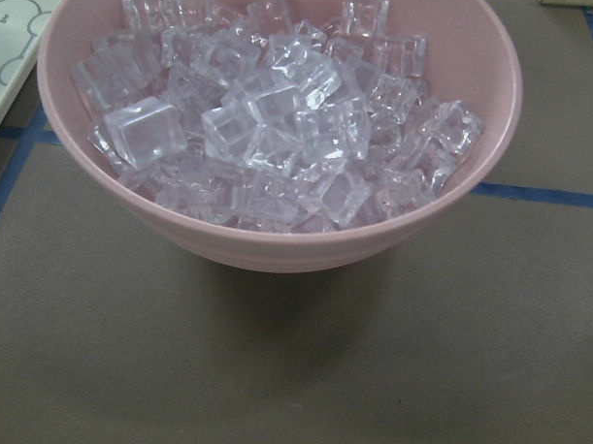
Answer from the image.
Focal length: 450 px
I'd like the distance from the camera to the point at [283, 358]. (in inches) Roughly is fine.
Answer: 9 in
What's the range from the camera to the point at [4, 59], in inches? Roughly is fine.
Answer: 12 in
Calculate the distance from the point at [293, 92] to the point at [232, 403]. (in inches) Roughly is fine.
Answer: 6 in
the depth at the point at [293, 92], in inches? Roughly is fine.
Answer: 8 in
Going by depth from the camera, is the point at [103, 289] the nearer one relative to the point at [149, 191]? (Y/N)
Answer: N
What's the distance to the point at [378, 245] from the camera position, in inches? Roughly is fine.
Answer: 6 in
